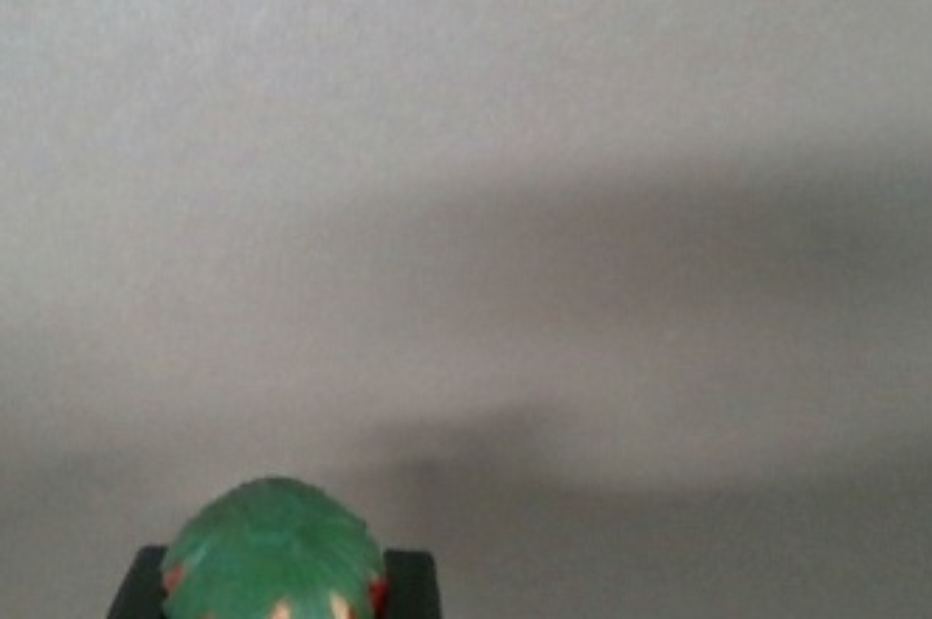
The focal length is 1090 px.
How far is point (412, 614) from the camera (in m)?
0.137
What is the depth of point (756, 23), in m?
0.192
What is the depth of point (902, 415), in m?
0.199
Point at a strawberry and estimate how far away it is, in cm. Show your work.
Location: (277, 572)
Edges: (164, 613), (381, 613)
Apparent span = 381 - 164 = 217 px
Real span ~ 2.7 cm
Depth = focal length * real span / apparent span = 1090 * 2.7 / 217 = 13.6 cm
